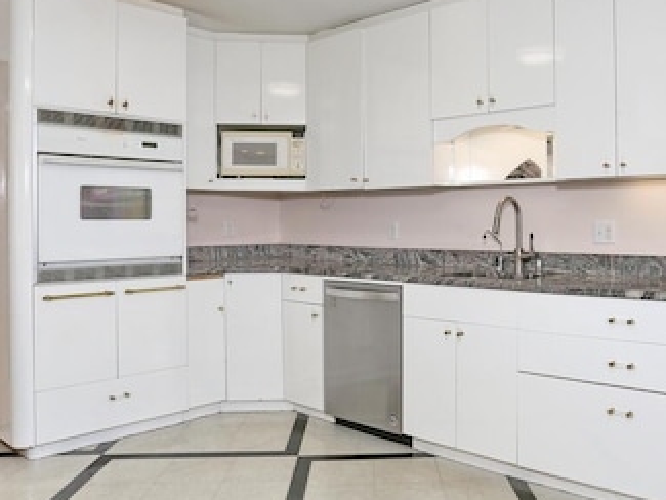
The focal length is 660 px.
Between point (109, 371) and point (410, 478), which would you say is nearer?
point (410, 478)

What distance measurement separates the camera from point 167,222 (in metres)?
3.85

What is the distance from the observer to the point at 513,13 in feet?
10.2

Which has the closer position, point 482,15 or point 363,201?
point 482,15

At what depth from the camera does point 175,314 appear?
391cm

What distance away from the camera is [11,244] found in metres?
3.48

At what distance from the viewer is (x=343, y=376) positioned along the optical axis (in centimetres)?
372

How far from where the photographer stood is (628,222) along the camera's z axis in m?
3.06

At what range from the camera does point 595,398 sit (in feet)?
8.37

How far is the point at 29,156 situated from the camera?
341cm

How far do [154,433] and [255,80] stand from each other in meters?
2.16

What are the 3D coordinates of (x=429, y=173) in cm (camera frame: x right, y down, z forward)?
(54, -42, 360)

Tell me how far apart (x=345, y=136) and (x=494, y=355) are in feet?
5.75

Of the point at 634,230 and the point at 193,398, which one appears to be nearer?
the point at 634,230

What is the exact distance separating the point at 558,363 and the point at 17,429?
8.45ft

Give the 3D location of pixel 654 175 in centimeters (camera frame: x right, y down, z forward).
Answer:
(138, -32, 265)

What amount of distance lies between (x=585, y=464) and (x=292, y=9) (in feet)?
9.36

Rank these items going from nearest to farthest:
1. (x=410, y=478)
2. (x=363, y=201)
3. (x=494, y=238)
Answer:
(x=410, y=478) < (x=494, y=238) < (x=363, y=201)

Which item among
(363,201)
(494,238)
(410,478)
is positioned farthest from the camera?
(363,201)

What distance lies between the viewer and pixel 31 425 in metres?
3.50

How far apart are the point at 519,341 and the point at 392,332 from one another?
79 cm

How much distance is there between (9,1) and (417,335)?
2.51m

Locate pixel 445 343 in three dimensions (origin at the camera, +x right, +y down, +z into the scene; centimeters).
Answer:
(55, 45, 315)
